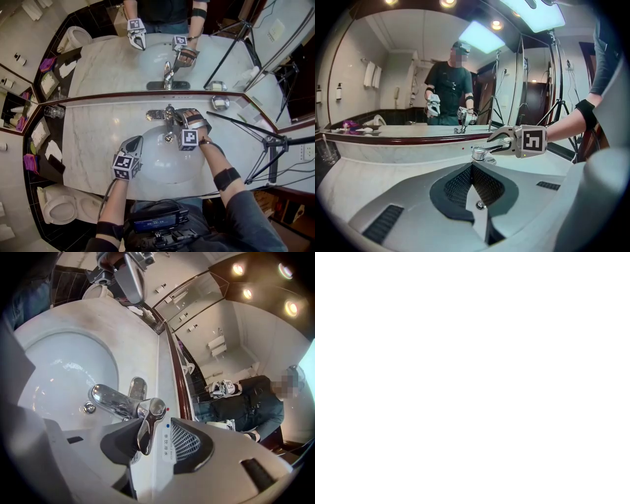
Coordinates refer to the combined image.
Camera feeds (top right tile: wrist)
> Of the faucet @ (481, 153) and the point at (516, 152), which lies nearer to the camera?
the point at (516, 152)
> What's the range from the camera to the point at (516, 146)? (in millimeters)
215 mm
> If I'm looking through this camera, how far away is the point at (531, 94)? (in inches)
26.7 in
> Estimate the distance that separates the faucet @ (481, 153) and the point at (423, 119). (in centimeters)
212.4 cm
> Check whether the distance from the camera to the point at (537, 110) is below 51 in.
yes
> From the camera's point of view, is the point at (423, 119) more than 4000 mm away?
no
